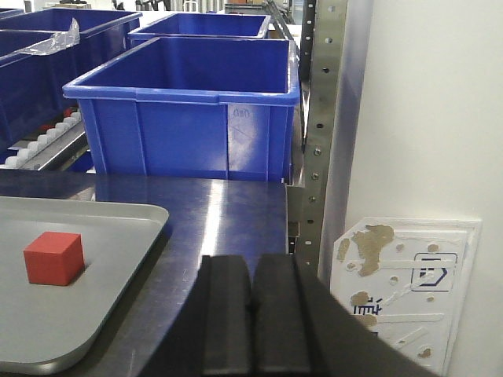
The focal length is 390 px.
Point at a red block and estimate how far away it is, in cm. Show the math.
Position in the image: (54, 258)
Edge pixels: (54, 232), (54, 285)
Span in the image = 285 - 232 = 53 px
True span ≈ 4.8 cm
Distance = focal length · true span / span in the image = 390 · 4.8 / 53 = 35.3 cm
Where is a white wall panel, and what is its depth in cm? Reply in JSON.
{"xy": [432, 118], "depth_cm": 76.9}
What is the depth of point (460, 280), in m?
0.881
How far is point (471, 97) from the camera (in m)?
0.749
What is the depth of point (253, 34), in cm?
126.9
